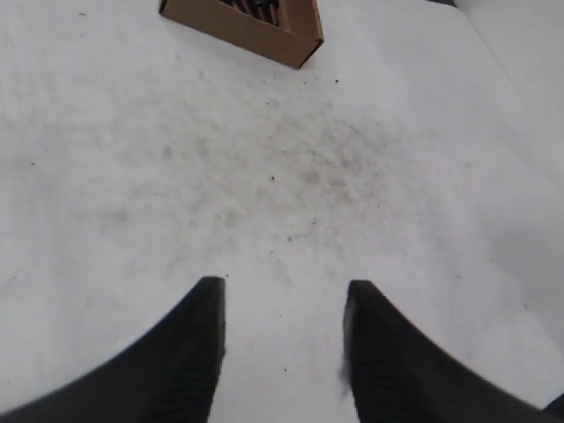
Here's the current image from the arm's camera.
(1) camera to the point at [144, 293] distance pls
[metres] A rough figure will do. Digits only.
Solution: 0.25
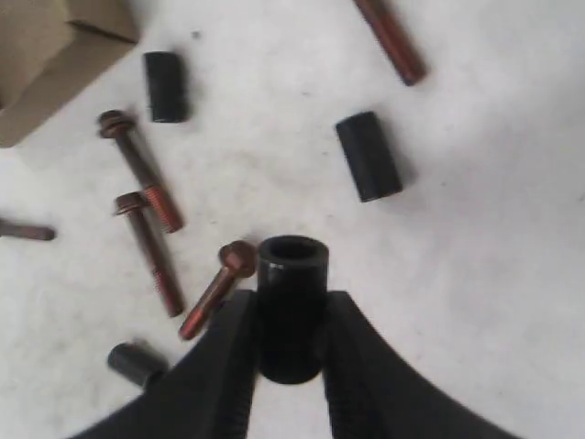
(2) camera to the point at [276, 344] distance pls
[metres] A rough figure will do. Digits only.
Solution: 0.11
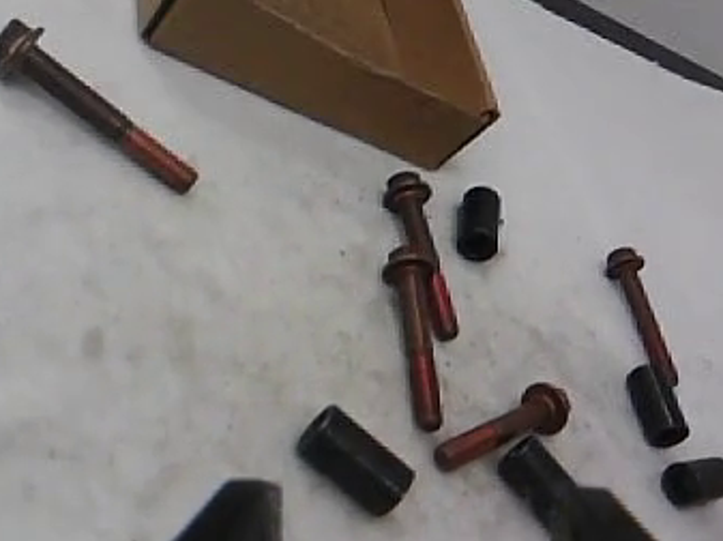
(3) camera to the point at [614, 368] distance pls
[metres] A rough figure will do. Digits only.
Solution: 0.47
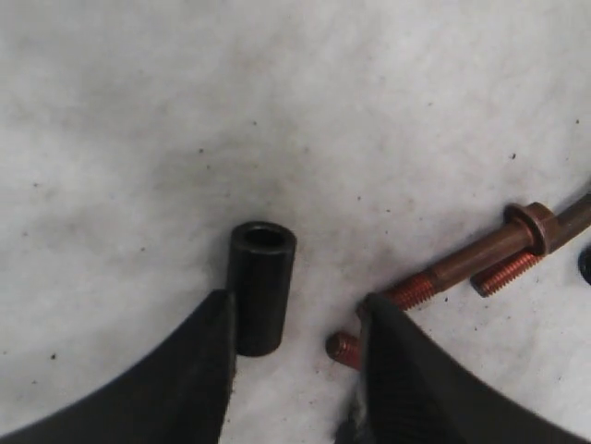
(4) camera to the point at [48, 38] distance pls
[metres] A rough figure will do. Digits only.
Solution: 0.09
